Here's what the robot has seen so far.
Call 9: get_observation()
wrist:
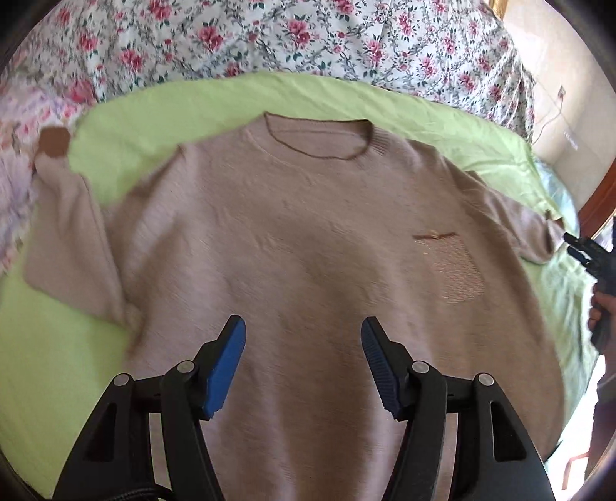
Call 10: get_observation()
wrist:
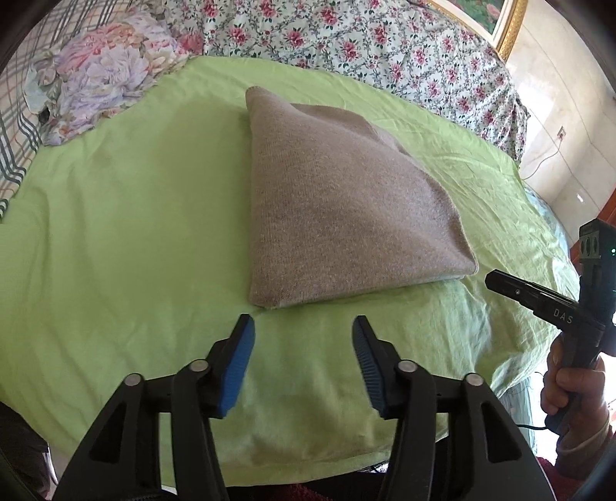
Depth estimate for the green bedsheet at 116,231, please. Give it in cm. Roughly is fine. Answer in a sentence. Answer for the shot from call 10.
The green bedsheet at 116,231 lies at roughly 15 cm from the camera.

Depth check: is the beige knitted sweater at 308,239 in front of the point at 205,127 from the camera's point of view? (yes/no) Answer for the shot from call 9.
Yes.

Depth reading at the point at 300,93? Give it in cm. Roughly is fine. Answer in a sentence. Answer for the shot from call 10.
The z-distance from the camera to the point at 300,93 is 41 cm.

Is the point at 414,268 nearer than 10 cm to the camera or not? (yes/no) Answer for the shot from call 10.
No.

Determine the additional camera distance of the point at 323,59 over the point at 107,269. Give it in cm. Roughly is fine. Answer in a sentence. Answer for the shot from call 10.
The additional distance from the camera to the point at 323,59, beyond the point at 107,269, is 32 cm.

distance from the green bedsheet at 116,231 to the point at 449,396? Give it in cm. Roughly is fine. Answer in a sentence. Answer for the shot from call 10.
The green bedsheet at 116,231 and the point at 449,396 sit about 24 cm from each other.

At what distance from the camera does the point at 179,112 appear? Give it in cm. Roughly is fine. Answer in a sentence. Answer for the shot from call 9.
The distance from the camera to the point at 179,112 comes out to 26 cm.

